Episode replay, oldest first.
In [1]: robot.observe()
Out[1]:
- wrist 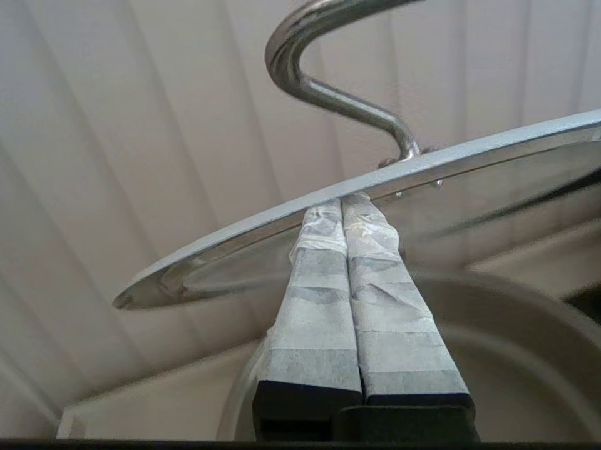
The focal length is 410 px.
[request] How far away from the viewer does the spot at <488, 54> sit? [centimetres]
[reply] About 42.7 cm
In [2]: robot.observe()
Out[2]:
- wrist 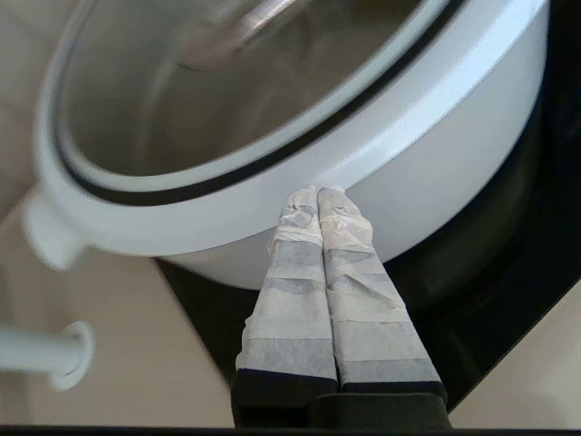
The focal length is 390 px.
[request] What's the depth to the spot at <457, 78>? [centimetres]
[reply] About 13.4 cm
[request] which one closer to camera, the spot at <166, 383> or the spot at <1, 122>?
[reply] The spot at <166, 383>
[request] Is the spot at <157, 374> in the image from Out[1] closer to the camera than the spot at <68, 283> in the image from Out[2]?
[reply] No
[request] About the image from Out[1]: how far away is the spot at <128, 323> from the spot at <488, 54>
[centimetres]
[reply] About 50.6 cm
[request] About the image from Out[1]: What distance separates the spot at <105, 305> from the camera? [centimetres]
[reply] About 46.7 cm
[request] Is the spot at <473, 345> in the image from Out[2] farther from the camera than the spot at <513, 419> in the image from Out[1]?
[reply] No
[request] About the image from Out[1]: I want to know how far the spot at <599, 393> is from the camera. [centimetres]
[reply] About 30.9 cm
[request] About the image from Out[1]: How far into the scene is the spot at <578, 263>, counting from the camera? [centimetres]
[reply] About 51.6 cm
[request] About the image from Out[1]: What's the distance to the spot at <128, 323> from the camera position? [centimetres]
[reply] About 48.4 cm
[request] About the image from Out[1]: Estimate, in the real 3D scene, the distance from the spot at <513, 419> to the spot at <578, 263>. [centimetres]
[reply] About 26.7 cm
